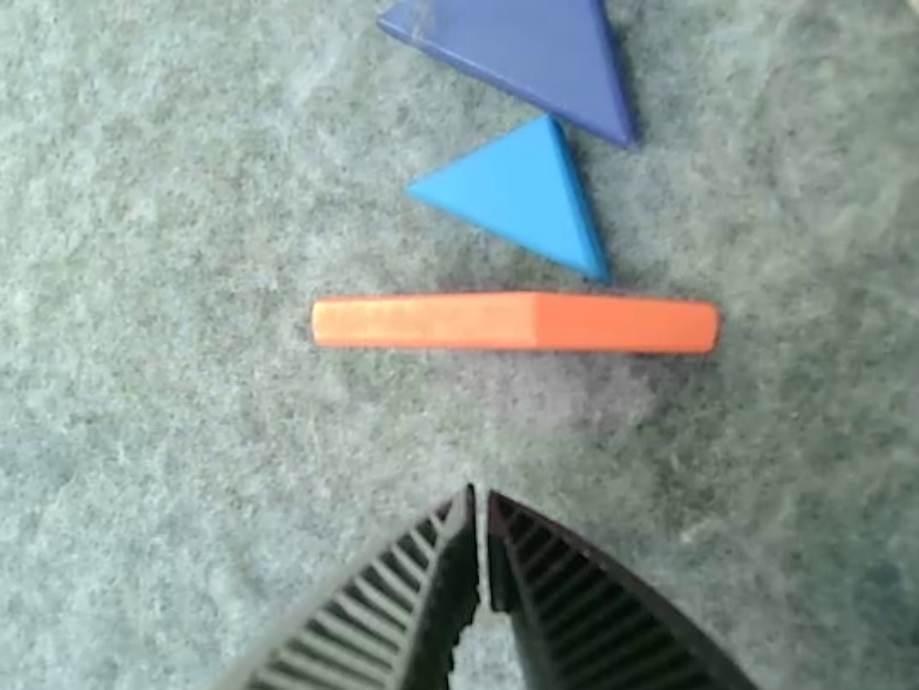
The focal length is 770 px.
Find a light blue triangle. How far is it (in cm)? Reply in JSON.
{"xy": [521, 189], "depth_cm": 16.5}
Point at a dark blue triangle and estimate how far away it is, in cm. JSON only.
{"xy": [514, 43], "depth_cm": 16.7}
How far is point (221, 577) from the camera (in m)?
0.20
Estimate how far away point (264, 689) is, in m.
0.09
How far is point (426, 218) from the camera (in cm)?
18.4
